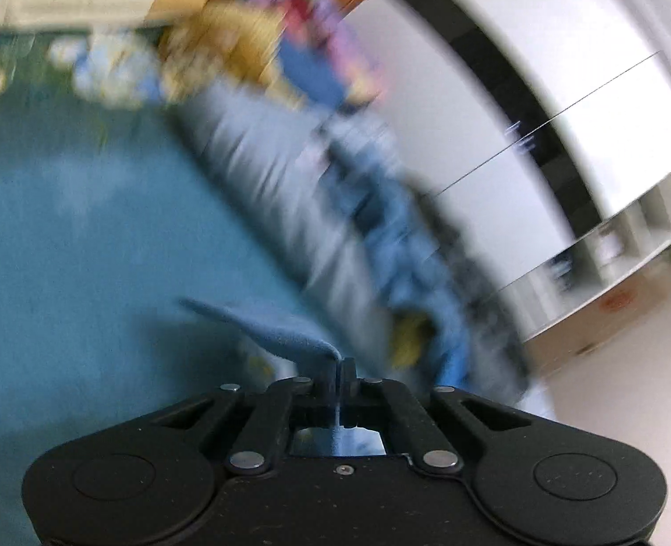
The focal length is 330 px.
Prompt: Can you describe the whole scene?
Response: The view is tilted and blurry, with a teal cloth-covered surface on the left and a row of bundled grey, blue, dark and mustard fabrics along its edge. White cabinet fronts with a curved black band and some open shelves are on the right. In the foreground, a black gripper pinches a piece of blue fabric.

Prompt: Checking: how far is the point at (270, 174) from my camera right now? No need to be exact. Write numbers in words.
Response: thirteen inches

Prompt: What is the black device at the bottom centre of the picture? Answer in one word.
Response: Gripper

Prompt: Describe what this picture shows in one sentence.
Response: A black gripper holds a piece of blue fabric over a teal cloth-covered surface, with a heap of fabrics and white cabinets beyond.

Prompt: So which is further, the point at (374, 47) or the point at (288, 333)?
Response: the point at (374, 47)

